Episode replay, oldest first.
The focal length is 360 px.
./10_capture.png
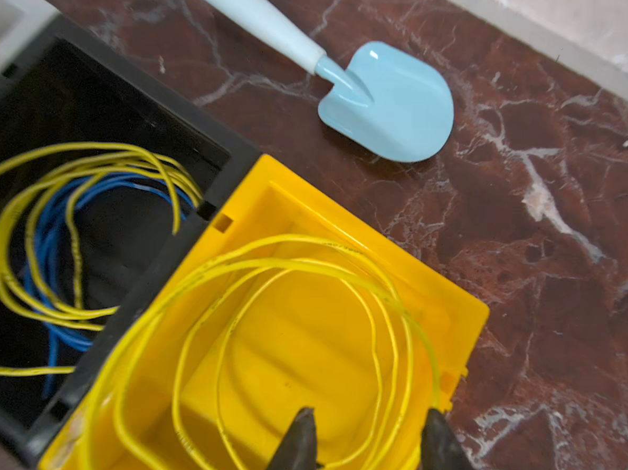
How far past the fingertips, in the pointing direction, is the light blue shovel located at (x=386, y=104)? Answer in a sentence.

Along the tool axis, the light blue shovel located at (x=386, y=104) sits beyond the tool tip by 19.1 centimetres.

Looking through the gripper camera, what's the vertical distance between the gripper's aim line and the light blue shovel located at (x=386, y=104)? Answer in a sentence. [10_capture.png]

Viewed through the wrist-mounted camera, the light blue shovel located at (x=386, y=104) is displaced vertically from the gripper's boresight by 4.4 centimetres up.

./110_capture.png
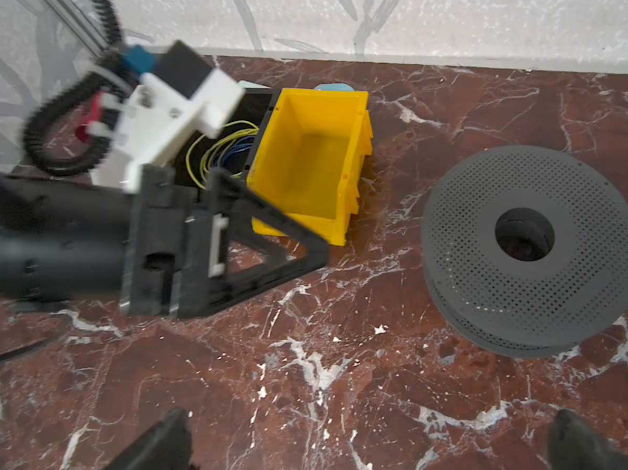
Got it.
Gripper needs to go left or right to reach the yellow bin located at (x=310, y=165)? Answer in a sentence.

To bring the tool in line with the yellow bin located at (x=310, y=165), nudge it left.

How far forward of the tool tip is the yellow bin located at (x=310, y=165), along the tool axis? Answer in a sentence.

Moving straight along its axis, the tool tip reaches the level of the yellow bin located at (x=310, y=165) after 43.1 centimetres.

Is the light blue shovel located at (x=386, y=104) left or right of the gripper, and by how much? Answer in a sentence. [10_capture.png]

Laterally, the light blue shovel located at (x=386, y=104) lies away from the gripper tips by 1.8 centimetres right.

